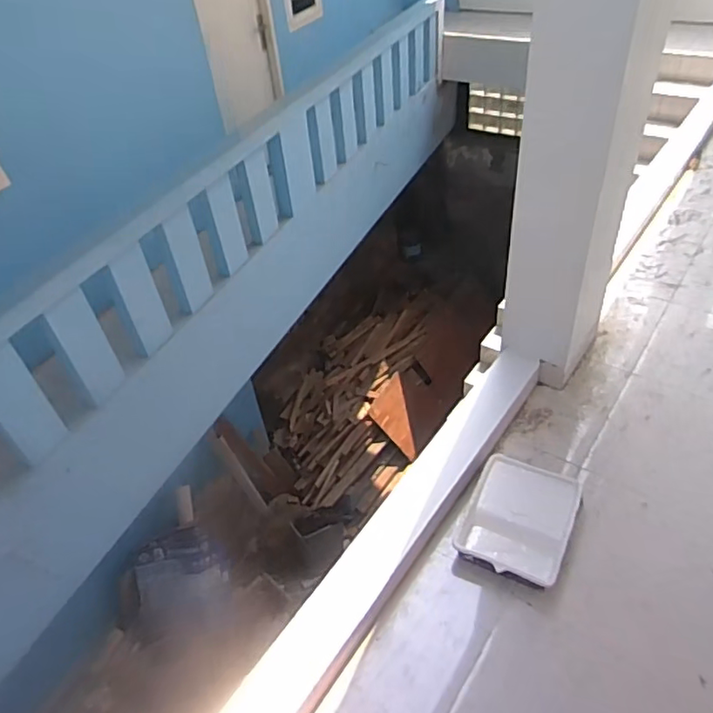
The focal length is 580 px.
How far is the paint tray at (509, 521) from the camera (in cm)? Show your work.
Edge pixels: (459, 516), (565, 553)
Real span ≈ 32.2 cm
Span in pixels = √((565 - 459)² + (553 - 516)²) = 112 px
Distance = focal length · real span / span in pixels = 580 · 32.2 / 112 = 166.8 cm
